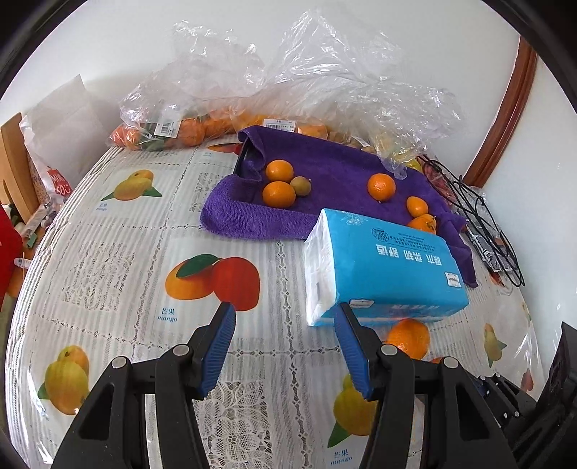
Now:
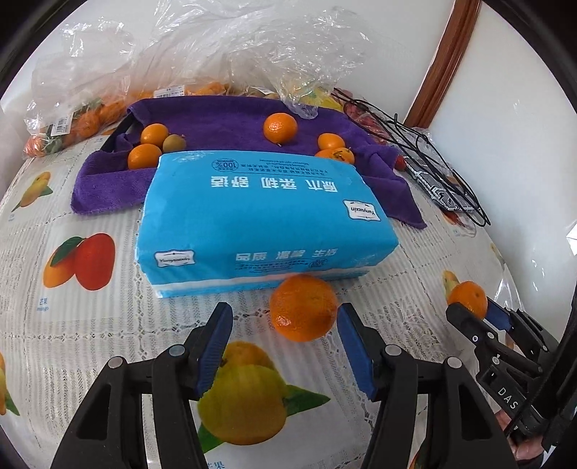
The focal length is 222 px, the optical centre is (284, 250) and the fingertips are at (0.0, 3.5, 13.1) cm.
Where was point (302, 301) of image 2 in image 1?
[415, 337]
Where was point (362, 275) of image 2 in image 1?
[437, 321]
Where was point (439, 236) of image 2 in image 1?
[485, 294]
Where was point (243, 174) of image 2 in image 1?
[393, 245]
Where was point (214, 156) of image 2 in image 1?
[369, 223]
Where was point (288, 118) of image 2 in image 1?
[390, 180]
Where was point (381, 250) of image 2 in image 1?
[457, 307]
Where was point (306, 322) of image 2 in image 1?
[415, 351]
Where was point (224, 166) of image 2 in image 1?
[380, 236]
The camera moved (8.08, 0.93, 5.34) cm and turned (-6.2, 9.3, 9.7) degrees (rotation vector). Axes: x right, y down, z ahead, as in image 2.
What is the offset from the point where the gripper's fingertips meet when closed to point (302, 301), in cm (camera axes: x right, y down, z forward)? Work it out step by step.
In image 1: (415, 337)
Lens distortion: too large to triangulate
Depth by eye: about 11.8 cm
Right of the camera = (x - centre x) * depth / focal length = (302 - 284) * 11.8 / 222 = 1.0 cm
Down from the camera = (y - centre y) * depth / focal length = (301 - 250) * 11.8 / 222 = 2.7 cm
From the fingertips = (right, down, depth) - fingertips = (1.0, 2.7, 11.8) - (0.0, 3.5, 13.1) = (1.0, -0.8, -1.3) cm
Would closing now pinch that exact spot? maybe
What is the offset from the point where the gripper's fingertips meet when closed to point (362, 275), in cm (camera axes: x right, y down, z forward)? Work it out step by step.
In image 1: (437, 321)
Lens distortion: too large to triangulate
Depth by eye: about 17.3 cm
Right of the camera: about 6.4 cm
Down from the camera: about 2.1 cm
From the fingertips = (right, down, depth) - fingertips = (6.4, 2.1, 17.3) - (0.0, 3.5, 13.1) = (6.4, -1.4, 4.2) cm
Would closing now pinch that exact spot? no
